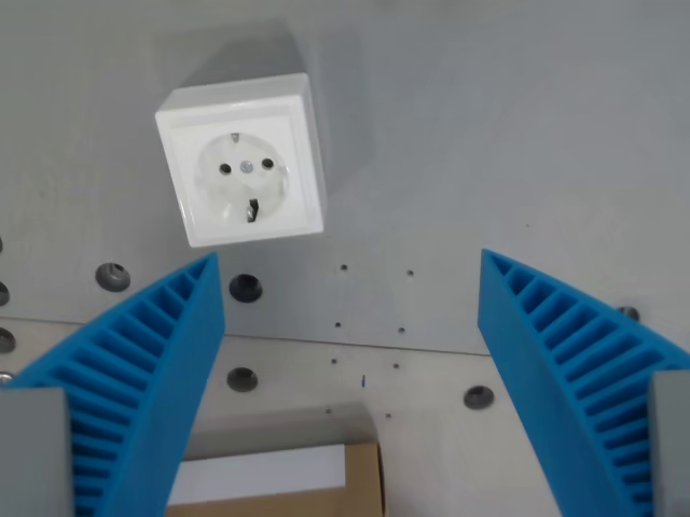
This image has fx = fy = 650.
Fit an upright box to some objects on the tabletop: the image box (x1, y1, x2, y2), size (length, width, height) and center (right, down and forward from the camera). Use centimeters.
white power socket: [156, 73, 326, 247]; [6.2, 6.2, 5.1]; [-4.2, -4.7, 29.8] cm

